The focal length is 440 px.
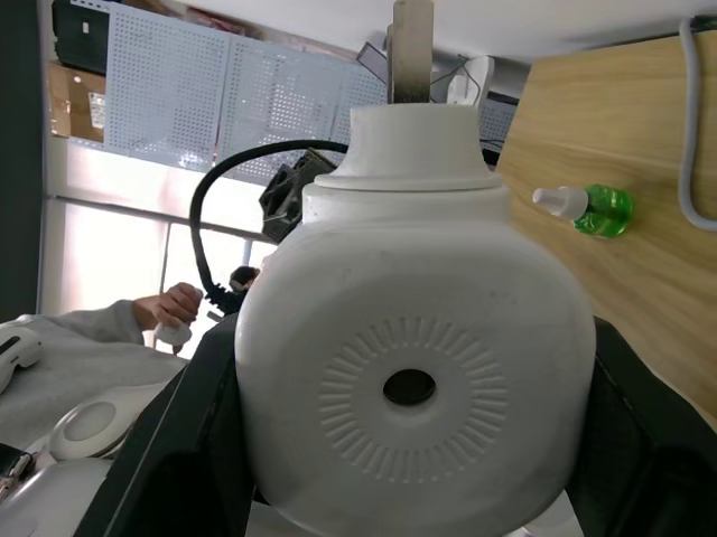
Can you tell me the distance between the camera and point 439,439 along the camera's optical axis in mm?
70

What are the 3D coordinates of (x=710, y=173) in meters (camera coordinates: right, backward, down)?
(0.264, -0.323, -0.071)

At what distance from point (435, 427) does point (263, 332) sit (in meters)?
0.031

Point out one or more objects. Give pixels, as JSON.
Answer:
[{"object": "person", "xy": [68, 347]}]

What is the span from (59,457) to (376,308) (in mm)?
304

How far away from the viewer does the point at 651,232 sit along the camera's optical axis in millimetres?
363

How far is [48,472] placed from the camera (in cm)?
25.3

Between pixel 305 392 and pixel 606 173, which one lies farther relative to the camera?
pixel 606 173

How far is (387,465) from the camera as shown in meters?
0.071

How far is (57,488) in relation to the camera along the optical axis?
0.800ft

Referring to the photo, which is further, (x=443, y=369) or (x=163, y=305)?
(x=163, y=305)

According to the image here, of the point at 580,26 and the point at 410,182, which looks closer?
the point at 410,182

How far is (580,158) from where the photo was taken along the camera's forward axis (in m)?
0.477

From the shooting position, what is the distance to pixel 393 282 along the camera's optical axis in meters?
0.062

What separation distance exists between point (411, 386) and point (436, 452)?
0.011 metres

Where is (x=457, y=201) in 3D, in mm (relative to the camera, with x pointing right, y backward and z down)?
(15, -66, -10)

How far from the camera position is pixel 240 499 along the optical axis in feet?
0.228
